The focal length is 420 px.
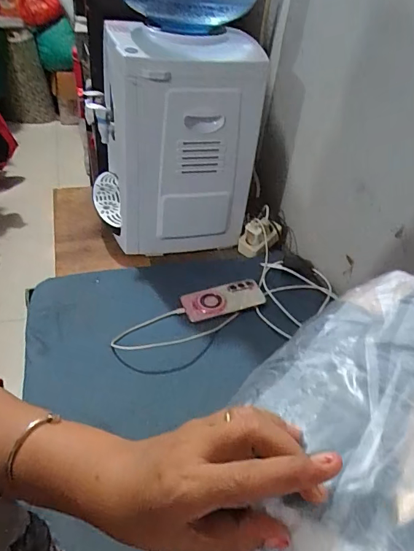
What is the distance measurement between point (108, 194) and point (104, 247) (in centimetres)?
13.3

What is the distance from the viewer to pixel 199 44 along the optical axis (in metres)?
0.782

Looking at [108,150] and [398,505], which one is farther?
[108,150]

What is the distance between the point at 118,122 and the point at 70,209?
0.348 m

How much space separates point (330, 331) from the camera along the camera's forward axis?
346mm

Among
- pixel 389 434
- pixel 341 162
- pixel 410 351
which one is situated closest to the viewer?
pixel 389 434

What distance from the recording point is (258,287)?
2.888 ft

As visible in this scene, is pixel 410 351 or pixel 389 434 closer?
pixel 389 434

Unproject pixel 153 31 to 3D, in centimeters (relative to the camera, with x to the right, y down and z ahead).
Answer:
(-9.8, -45.2, 78.0)

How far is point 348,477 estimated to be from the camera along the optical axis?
233 mm

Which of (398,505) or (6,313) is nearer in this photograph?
(398,505)

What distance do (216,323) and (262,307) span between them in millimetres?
97

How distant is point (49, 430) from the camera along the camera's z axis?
0.297m

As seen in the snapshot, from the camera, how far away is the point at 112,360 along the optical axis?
698 mm

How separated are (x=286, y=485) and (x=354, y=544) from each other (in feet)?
0.219

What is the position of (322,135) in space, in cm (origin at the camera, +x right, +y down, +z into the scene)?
(29.9, -36.1, 108.8)

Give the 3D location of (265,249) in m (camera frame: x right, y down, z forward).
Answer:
(0.136, -0.061, 0.986)

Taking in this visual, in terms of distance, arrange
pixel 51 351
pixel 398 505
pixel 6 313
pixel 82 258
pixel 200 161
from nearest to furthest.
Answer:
pixel 398 505, pixel 51 351, pixel 200 161, pixel 82 258, pixel 6 313

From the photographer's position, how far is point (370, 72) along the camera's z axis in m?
0.828

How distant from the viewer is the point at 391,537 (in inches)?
8.50

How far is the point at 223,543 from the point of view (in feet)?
0.747

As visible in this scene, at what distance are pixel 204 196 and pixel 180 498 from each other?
74.3 cm

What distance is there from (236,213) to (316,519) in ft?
2.677
